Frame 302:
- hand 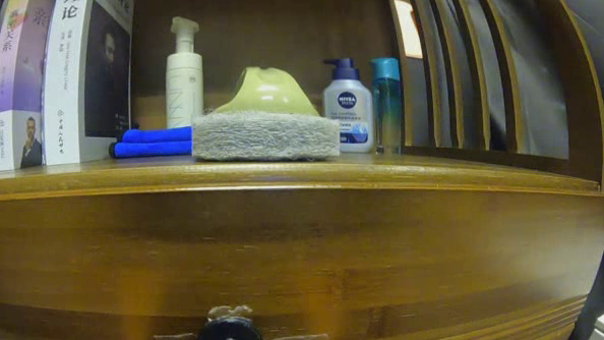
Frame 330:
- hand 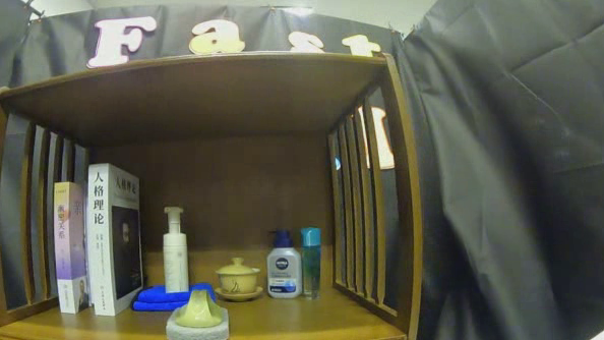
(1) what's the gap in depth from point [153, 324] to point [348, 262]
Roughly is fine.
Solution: 21 cm
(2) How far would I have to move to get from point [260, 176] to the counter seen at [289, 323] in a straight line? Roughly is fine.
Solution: 39 cm
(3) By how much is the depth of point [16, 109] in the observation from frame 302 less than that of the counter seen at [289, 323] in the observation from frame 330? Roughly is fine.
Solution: 18 cm
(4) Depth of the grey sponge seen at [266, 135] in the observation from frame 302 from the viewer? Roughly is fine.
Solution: 14 cm
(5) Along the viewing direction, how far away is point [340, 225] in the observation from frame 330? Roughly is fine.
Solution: 67 cm
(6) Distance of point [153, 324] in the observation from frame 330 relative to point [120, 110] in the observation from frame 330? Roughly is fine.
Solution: 39 cm
